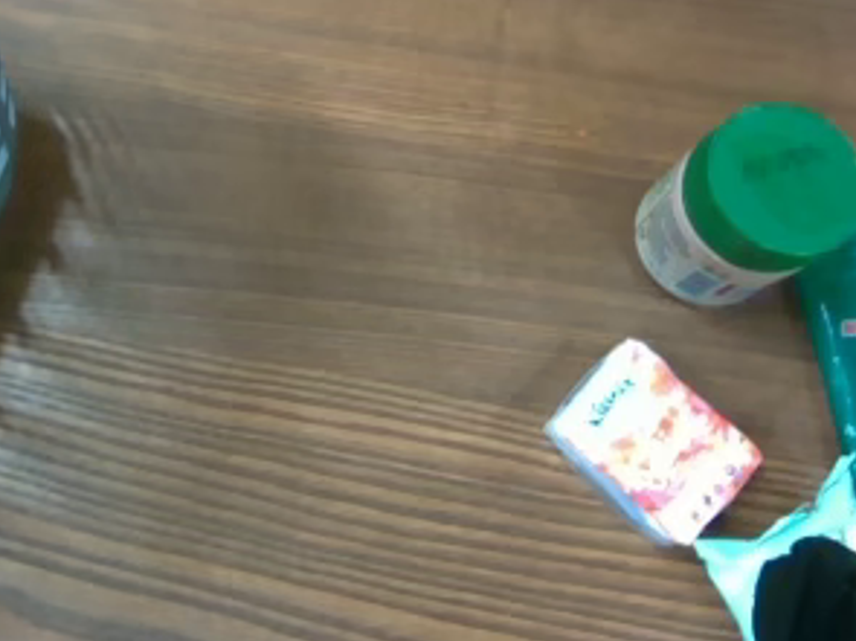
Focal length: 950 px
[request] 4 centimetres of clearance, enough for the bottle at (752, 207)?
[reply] No.
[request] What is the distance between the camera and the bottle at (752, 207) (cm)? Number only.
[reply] 36.7
